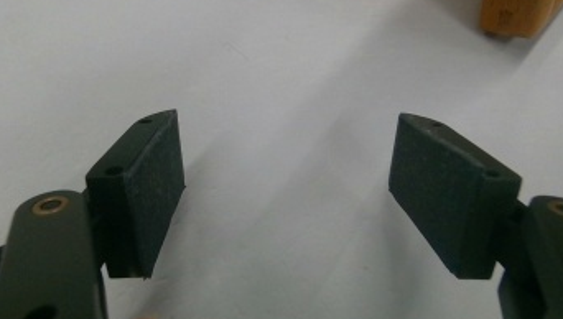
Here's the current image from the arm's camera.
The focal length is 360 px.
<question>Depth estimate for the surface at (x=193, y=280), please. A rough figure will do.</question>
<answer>10 cm</answer>
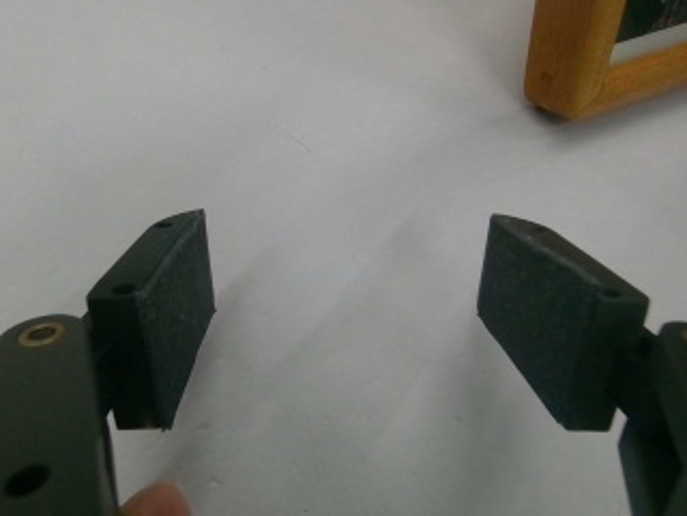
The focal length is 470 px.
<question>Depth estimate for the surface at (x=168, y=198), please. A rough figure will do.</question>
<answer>13 cm</answer>
